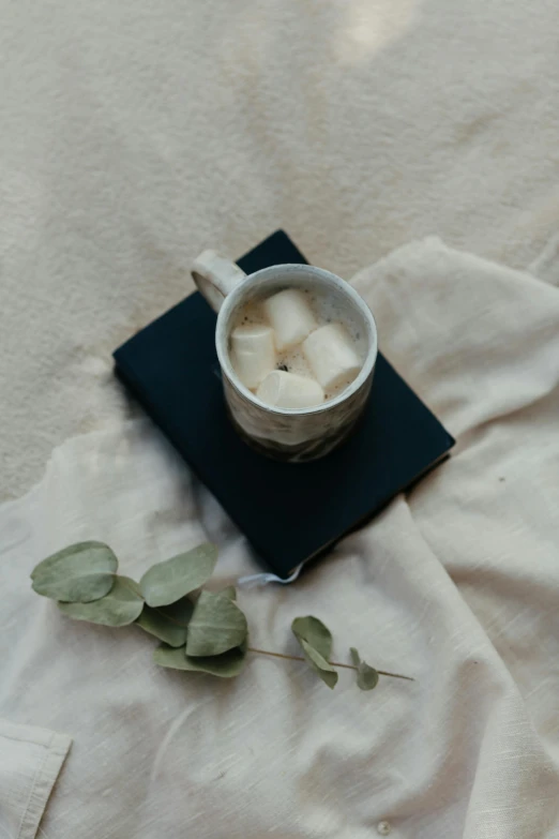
[request] What's the camera's distance to pixel x=272, y=1?
[reply] 0.920m
[request] how far away is the eucalyptus sprig from the camera in this shot
[reply] 0.784m
[request] Where along the depth axis is pixel x=142, y=635, counting from the camera?
[reply] 0.788m
[request] Less than 1m between the lens and the mug rim? True or false?
[reply] True
[request] What depth does the camera see the marshmallow located at x=331, y=356 at?
[reply] 0.743m
